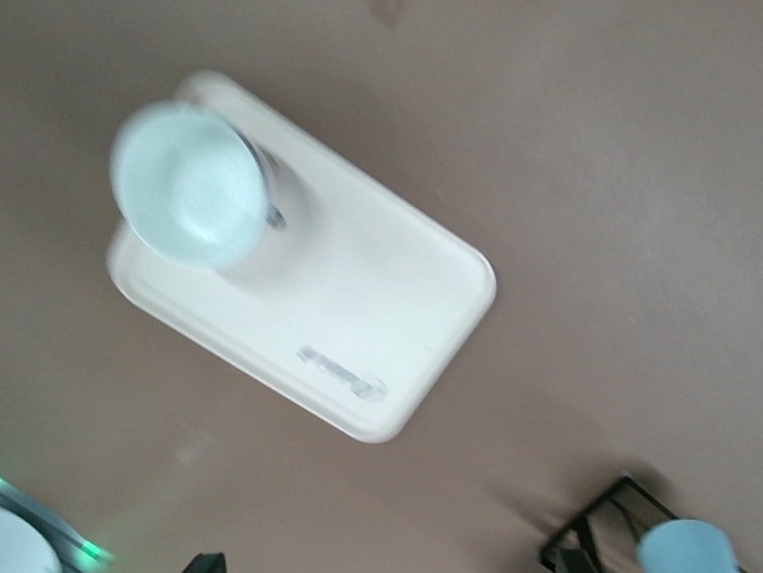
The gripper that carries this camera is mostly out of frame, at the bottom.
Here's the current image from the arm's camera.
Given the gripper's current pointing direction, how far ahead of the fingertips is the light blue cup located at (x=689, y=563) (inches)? 10.3
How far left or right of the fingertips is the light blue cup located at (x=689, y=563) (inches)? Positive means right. +8.4
